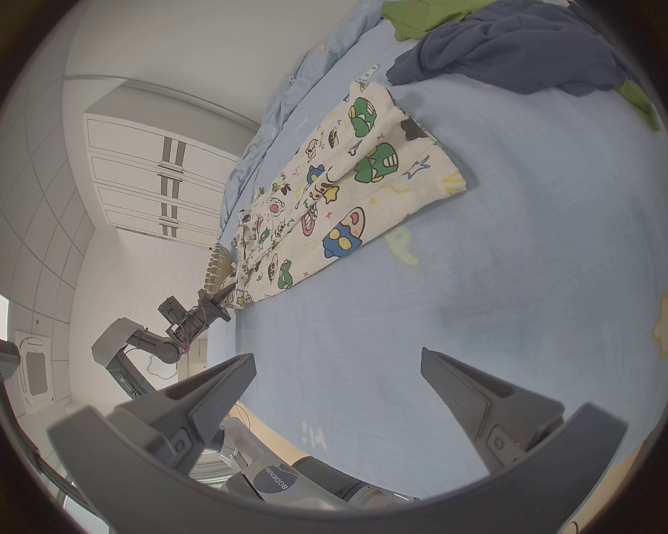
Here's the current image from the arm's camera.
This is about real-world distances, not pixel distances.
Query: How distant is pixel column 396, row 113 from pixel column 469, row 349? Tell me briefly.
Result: Approximately 7.1 inches.
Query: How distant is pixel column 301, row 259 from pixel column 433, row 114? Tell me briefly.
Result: Approximately 8.8 inches.
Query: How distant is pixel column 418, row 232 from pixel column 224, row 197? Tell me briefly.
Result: Approximately 48.7 inches.
